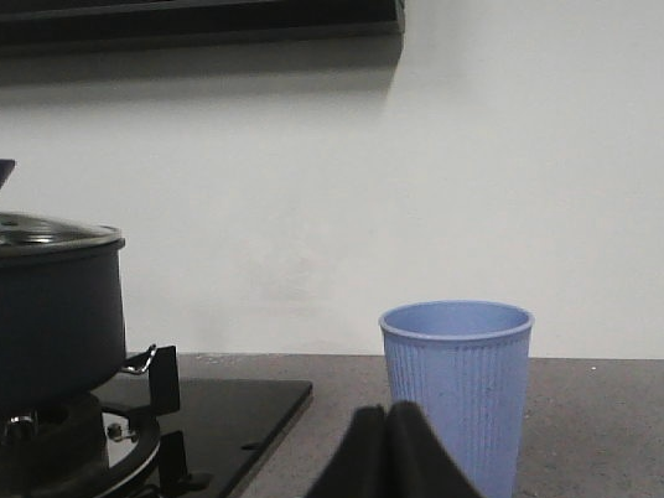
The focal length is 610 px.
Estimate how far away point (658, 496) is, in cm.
34.7
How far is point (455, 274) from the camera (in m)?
0.60
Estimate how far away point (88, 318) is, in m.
0.35
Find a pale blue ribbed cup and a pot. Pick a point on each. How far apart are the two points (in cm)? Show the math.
Pale blue ribbed cup: at (455, 353), depth ~ 28.4 cm
Pot: at (58, 341), depth ~ 33.0 cm
Offset across the image ~ 20.8 cm
Depth offset = 33.0 - 28.4 = 4.6 cm
Straight-line distance = sqrt(offset across the image**2 + depth offset**2) = sqrt(20.8**2 + 4.6**2) = 21.3 cm
